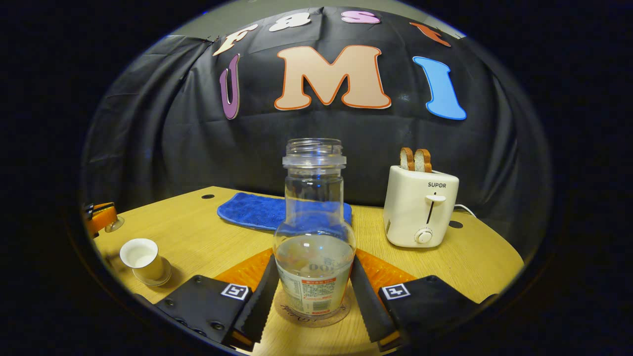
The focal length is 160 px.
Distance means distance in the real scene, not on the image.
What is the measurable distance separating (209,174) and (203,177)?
0.075 metres

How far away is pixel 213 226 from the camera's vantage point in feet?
1.071

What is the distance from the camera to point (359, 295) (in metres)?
0.080

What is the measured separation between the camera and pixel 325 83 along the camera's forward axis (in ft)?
1.343

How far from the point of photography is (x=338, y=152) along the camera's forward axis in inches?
3.65

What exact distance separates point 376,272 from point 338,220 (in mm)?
53

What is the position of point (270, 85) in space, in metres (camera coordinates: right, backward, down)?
(-0.167, -0.463, -0.403)

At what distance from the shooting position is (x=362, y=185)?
0.480 meters

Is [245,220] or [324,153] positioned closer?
[324,153]

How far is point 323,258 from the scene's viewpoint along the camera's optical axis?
0.286 feet

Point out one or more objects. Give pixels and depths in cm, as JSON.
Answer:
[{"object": "bench", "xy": [207, 232], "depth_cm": 29.2}]

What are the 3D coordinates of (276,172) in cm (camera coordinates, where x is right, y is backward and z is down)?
(-14.3, -55.9, -4.1)

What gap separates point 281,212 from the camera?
1.225 ft

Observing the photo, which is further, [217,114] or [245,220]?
[217,114]

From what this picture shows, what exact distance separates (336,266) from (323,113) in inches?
18.37

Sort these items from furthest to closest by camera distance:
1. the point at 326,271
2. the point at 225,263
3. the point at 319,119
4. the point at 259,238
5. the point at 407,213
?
1. the point at 319,119
2. the point at 259,238
3. the point at 407,213
4. the point at 225,263
5. the point at 326,271

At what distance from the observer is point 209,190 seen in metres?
0.658

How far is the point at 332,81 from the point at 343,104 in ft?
0.332
